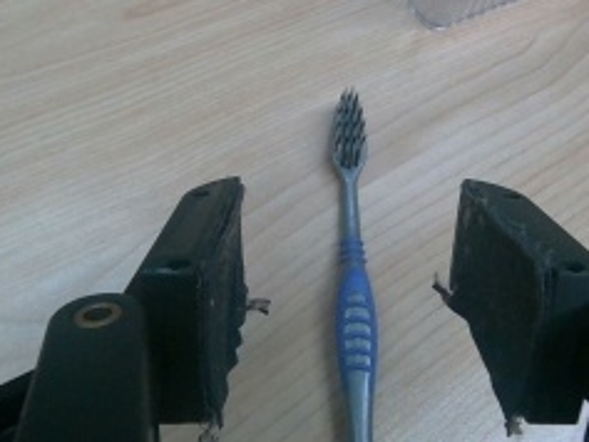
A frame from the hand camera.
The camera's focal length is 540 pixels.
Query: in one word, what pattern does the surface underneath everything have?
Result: woodgrain
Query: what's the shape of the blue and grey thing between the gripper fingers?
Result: it's long and thin, with a wider bulge along the grip.
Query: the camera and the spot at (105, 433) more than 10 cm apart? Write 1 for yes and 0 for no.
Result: 0
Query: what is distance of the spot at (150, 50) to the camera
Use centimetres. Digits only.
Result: 21.8
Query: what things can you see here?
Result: there's a toothbrush on a table, part of something clear and plastic at the top edge, and two black gripper fingers.
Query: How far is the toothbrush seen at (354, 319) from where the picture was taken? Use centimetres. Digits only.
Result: 16.8
